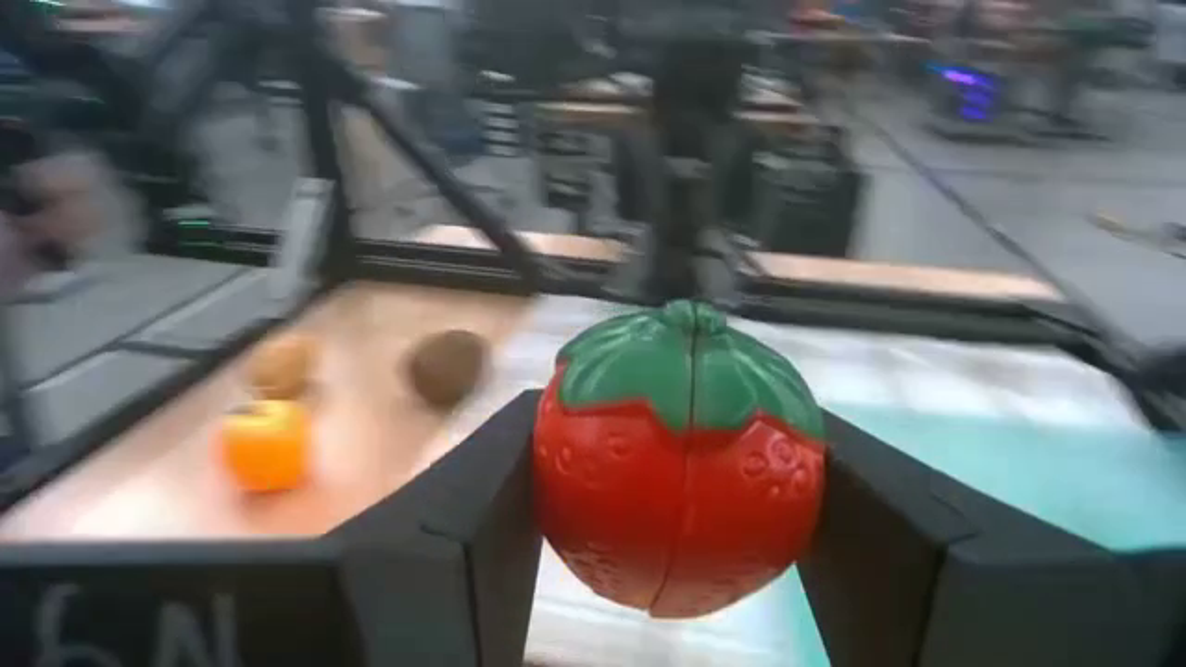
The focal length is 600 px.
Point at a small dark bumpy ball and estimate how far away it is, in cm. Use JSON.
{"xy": [447, 362], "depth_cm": 44.1}
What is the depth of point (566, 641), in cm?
27.8
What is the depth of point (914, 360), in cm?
50.2
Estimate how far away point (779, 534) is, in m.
0.079
